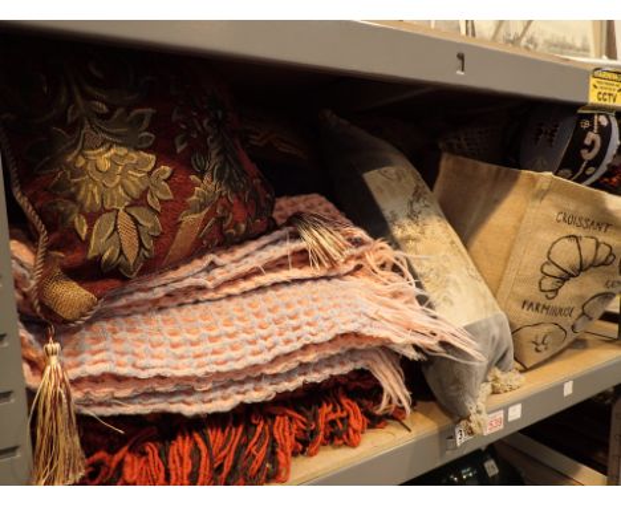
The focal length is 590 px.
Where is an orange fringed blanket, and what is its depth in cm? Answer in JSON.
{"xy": [234, 438], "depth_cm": 59.8}
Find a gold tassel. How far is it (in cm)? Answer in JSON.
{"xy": [56, 425], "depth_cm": 48.7}
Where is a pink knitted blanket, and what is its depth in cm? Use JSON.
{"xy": [243, 327], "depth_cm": 58.8}
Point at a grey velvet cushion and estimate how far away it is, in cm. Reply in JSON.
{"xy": [430, 254], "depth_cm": 72.3}
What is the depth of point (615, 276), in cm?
84.0
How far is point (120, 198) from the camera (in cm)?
53.5
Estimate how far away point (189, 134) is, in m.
0.583
